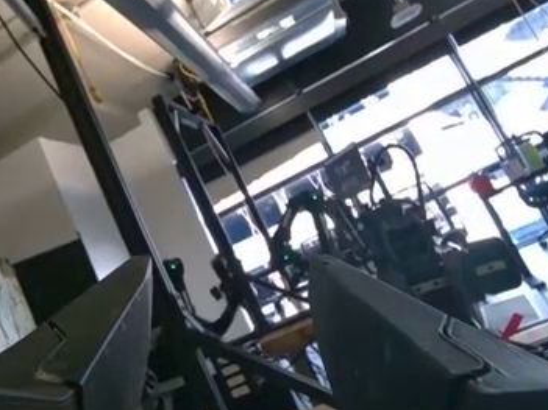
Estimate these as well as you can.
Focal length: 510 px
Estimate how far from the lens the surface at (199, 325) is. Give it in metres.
0.82 metres
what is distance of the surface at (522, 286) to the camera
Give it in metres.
0.61 metres
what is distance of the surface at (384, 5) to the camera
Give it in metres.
4.29 metres
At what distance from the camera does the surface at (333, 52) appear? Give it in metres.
4.35 metres
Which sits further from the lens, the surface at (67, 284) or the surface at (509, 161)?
The surface at (509, 161)
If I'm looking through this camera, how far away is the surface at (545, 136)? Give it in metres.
4.03 metres
